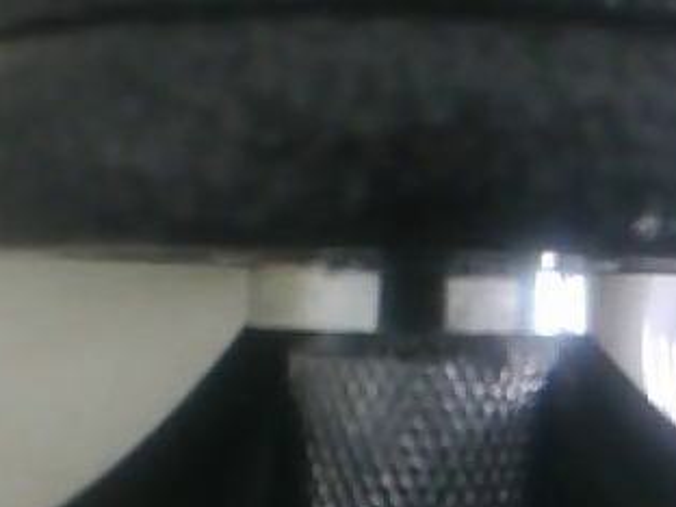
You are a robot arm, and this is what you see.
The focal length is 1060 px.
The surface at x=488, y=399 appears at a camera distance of 94 millimeters.
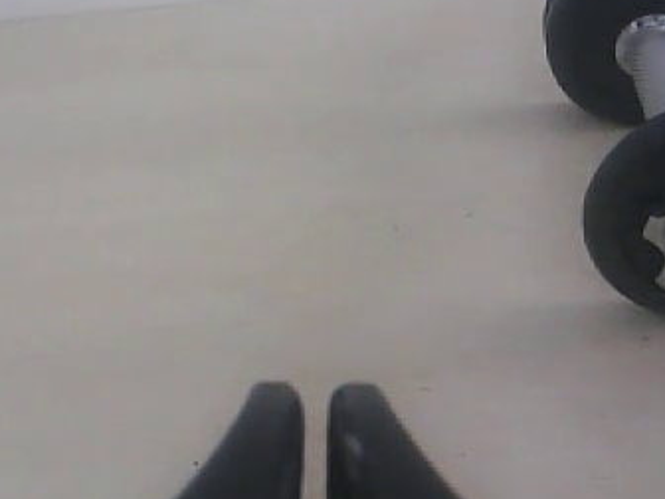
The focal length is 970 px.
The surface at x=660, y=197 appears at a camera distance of 323 millimeters.
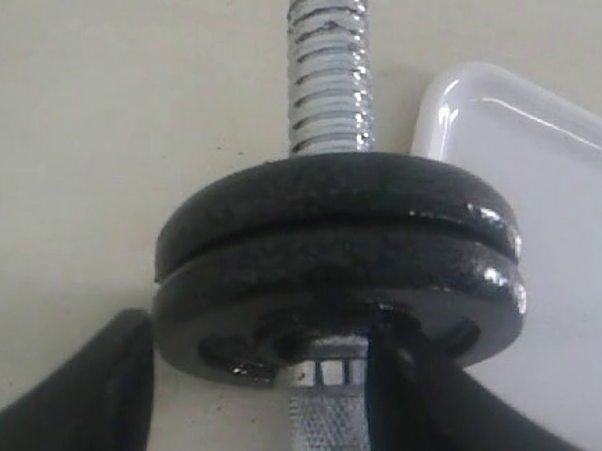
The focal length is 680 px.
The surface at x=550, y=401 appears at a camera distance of 246 millimeters.
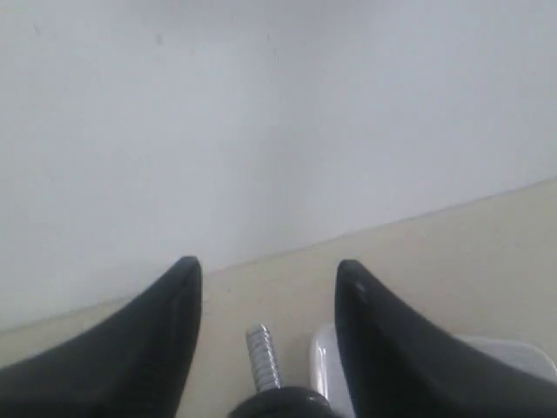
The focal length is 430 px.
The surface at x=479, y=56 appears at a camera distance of 411 millimeters.
